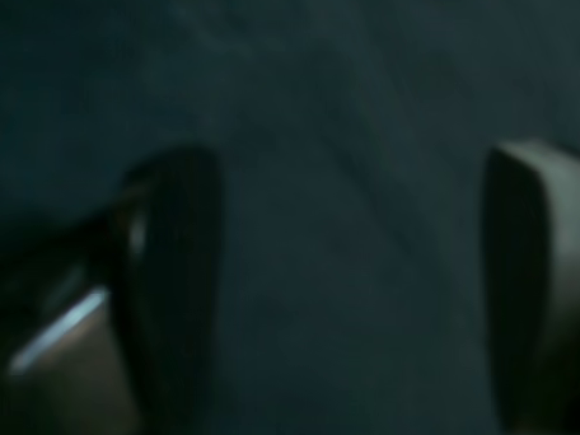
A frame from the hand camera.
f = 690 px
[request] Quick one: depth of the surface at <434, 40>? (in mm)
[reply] About 199 millimetres.
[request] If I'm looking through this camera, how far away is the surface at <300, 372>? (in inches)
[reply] About 7 inches.
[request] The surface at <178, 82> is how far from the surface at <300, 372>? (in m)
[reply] About 0.08 metres.
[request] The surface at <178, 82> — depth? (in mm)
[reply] About 157 millimetres.
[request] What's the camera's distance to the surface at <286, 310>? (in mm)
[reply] About 177 millimetres.
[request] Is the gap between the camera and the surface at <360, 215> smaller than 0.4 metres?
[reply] Yes.
